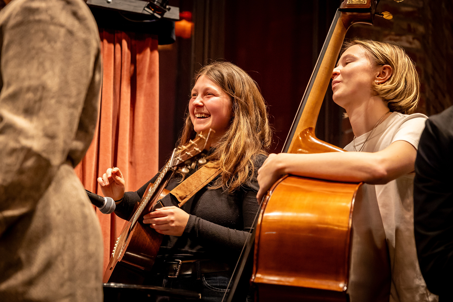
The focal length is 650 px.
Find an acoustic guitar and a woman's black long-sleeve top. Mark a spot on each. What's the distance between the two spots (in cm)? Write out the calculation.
Acoustic guitar: pixel (140, 234), depth ≈ 185.2 cm
Woman's black long-sleeve top: pixel (207, 219), depth ≈ 193.1 cm
Gap across the image ≈ 19.0 cm
Depth gap = 193.1 − 185.2 = 7.9 cm
Distance = √(gap across the image² + depth gap²) = √(19.0² + 7.9²) = 20.6 cm
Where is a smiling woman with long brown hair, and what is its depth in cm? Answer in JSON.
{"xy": [221, 198], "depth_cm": 195.3}
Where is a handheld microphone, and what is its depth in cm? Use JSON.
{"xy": [102, 202], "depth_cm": 202.0}
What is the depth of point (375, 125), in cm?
193.5
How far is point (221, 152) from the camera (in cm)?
205.4
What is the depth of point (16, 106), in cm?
125.9
